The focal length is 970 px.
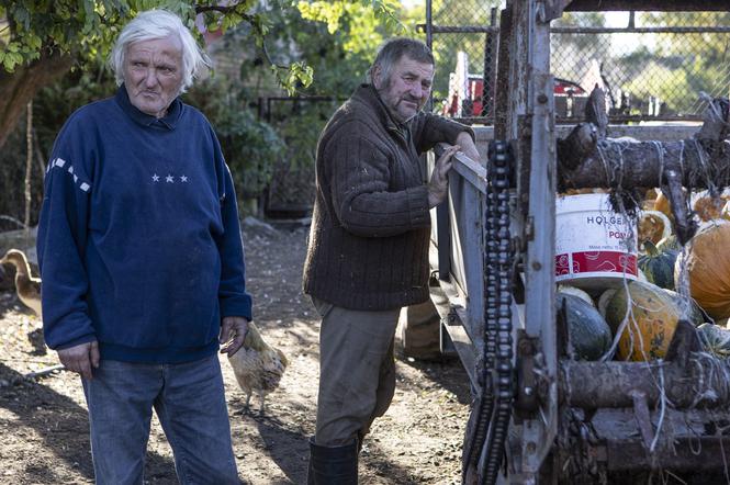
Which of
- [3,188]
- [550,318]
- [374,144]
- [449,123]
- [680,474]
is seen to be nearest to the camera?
[550,318]

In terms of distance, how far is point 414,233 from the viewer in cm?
397

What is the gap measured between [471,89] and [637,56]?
17.8 metres

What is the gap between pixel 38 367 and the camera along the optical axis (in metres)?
6.79

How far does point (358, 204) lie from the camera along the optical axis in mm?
3672

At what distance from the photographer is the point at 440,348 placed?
21.1ft

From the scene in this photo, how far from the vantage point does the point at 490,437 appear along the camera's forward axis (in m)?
2.86

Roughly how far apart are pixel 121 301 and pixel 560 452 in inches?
55.3

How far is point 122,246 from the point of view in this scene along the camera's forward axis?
298cm

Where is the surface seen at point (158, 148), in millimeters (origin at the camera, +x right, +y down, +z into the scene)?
(-652, -296, 3072)

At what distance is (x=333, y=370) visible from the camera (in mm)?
3932

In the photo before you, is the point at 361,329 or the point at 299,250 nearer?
the point at 361,329

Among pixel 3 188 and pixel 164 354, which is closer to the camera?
pixel 164 354

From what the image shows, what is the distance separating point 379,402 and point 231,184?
4.16 feet

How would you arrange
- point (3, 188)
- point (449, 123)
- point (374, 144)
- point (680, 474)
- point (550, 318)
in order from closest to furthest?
point (550, 318), point (680, 474), point (374, 144), point (449, 123), point (3, 188)

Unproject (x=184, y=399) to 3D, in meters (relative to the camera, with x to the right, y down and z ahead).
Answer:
(-0.59, 0.51, 3.17)

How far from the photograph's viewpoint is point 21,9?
4.32m

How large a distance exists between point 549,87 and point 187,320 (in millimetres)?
1337

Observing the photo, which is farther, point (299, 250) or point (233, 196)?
point (299, 250)

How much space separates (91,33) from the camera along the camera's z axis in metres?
4.42

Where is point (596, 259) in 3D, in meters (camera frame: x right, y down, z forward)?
(0.95, 0.07, 4.01)

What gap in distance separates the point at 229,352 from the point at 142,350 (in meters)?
0.47

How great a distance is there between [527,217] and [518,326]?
0.61 metres
